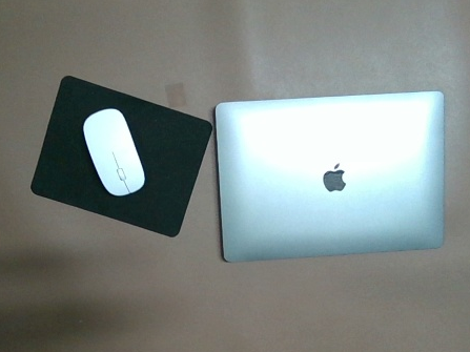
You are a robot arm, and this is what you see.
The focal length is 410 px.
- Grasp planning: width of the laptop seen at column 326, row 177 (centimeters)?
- Approximately 21.0 centimeters
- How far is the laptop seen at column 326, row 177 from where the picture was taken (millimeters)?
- Approximately 541 millimeters
